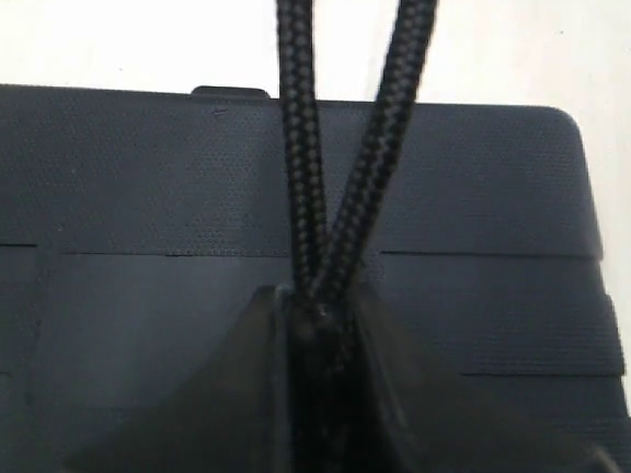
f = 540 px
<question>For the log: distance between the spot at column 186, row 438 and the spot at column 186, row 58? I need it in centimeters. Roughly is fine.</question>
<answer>Somewhere around 24 centimeters.</answer>
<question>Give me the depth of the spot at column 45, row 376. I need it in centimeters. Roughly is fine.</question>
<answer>14 centimeters or so.</answer>
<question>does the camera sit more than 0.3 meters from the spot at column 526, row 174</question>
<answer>No</answer>
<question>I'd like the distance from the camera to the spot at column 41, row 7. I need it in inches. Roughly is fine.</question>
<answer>About 10 inches.</answer>
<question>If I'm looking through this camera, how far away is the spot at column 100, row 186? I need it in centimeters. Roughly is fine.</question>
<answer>Depth: 16 centimeters.</answer>
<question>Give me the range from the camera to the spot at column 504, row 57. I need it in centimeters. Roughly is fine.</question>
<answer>28 centimeters.</answer>
